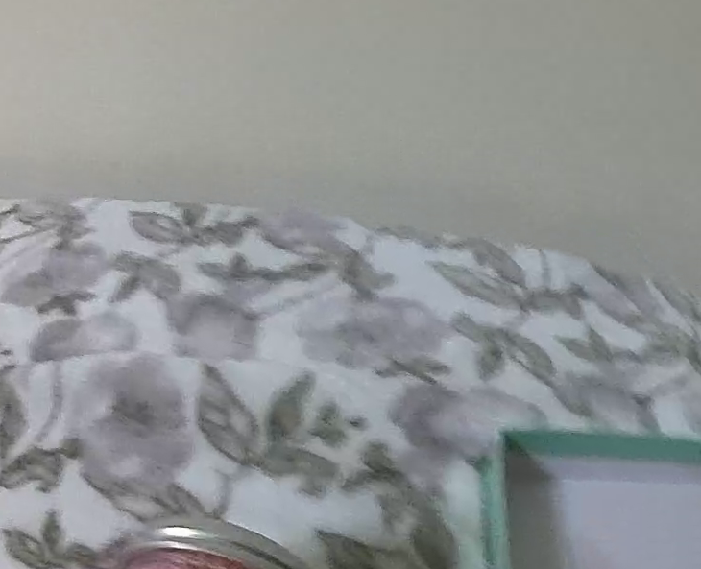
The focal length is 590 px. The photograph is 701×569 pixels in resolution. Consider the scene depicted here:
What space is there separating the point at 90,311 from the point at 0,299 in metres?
0.078

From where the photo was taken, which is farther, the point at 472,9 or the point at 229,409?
the point at 472,9

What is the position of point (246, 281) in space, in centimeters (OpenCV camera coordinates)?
(-6.1, -0.3, 34.7)

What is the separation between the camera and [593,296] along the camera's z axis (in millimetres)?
349

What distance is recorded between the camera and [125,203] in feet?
1.377

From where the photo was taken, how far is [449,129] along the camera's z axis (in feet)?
1.214

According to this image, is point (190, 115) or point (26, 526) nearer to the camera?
point (26, 526)

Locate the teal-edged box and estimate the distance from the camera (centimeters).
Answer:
[689, 450], 22.4 centimeters

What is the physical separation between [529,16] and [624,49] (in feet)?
0.200

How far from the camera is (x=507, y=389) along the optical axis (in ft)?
0.930

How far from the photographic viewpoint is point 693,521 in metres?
0.216

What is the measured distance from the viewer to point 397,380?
28.0cm

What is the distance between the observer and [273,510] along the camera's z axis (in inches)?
8.91

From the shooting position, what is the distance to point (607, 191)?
0.365 m

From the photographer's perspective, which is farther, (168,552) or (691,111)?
(691,111)

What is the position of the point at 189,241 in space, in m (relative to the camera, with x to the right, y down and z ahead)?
(-0.106, -0.032, 0.380)

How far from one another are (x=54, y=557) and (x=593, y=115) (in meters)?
0.376

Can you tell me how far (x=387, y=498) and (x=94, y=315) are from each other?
0.204 meters
